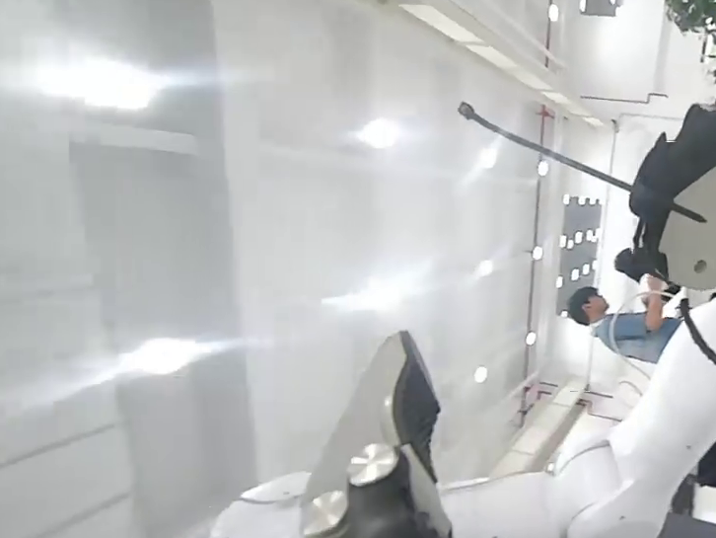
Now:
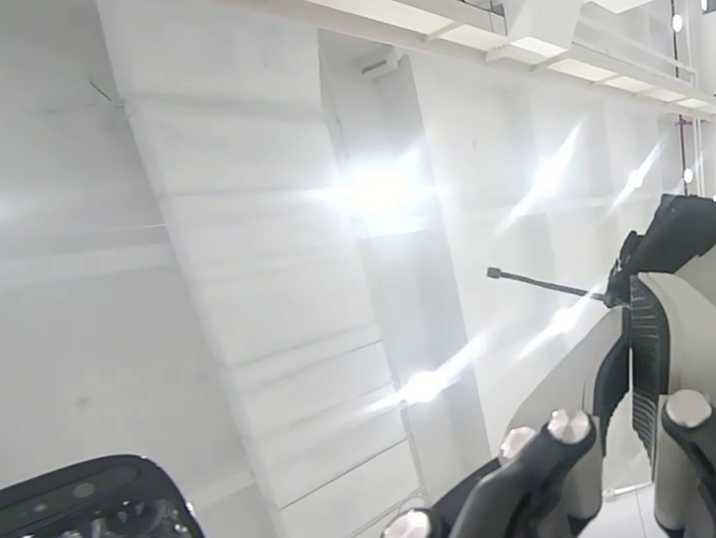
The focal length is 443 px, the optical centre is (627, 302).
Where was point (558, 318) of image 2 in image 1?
[369, 292]
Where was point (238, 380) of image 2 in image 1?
out of view
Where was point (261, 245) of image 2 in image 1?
out of view
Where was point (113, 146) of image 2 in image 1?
out of view
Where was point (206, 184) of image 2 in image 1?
out of view
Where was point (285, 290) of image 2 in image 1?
out of view
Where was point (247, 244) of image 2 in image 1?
out of view
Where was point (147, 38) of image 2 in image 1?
out of view
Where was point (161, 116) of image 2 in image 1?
out of view
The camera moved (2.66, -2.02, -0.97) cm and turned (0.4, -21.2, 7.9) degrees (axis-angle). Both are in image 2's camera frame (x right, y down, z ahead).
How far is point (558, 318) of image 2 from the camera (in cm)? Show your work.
Match in image 1: (369, 292)
Lens distortion: small
With the camera's turn undone = (369, 292) rotated by (-0.4, 21.2, -7.9) degrees = (557, 317)
Parallax in x = 557 - 558 = -1 px, too small to triangulate
Depth by eye ≈ 595.2 cm
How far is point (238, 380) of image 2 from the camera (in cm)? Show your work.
Match in image 1: out of view, so can't triangulate
Depth by eye ≈ 375.4 cm
